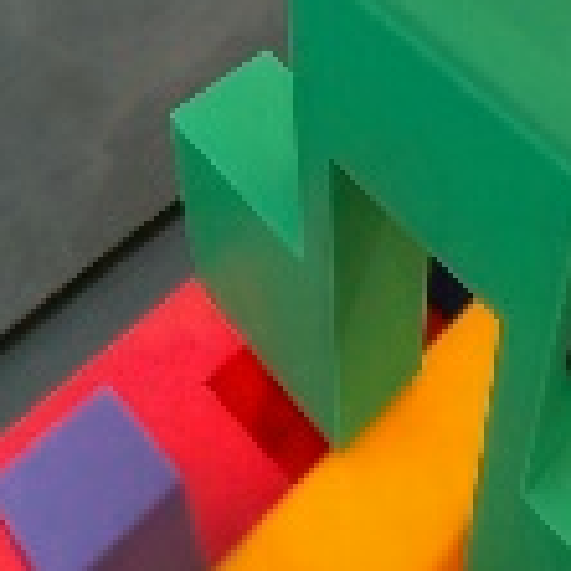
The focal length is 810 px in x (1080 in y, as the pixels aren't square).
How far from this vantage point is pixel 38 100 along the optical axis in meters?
0.37

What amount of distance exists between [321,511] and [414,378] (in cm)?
3.8

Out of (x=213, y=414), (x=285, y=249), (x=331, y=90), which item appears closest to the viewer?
(x=331, y=90)

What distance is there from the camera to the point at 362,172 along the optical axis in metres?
0.15

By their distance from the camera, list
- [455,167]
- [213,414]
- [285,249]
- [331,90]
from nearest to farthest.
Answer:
1. [455,167]
2. [331,90]
3. [285,249]
4. [213,414]

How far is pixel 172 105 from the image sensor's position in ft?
1.30

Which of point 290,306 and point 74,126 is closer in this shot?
point 290,306

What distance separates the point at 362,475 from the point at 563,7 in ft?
0.34

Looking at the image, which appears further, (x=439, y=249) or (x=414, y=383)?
(x=414, y=383)

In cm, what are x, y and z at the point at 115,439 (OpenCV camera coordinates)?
(-3.6, 2.5, 18.0)

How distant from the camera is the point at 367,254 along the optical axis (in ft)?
0.58

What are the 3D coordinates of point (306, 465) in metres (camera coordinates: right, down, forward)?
(0.008, 0.048, 0.288)

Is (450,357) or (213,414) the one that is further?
(213,414)

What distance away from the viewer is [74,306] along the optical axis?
0.38 meters

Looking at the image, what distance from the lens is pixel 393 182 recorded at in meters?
0.14

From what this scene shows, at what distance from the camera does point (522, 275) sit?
12.2 centimetres

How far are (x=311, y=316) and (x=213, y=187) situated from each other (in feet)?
0.12

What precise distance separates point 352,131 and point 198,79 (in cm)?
26.7

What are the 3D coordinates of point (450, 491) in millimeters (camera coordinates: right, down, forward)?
(40, 38, 192)

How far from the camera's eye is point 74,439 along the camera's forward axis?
18.1 centimetres

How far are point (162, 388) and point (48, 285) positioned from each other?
124 millimetres

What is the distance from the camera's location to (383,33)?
0.13 m
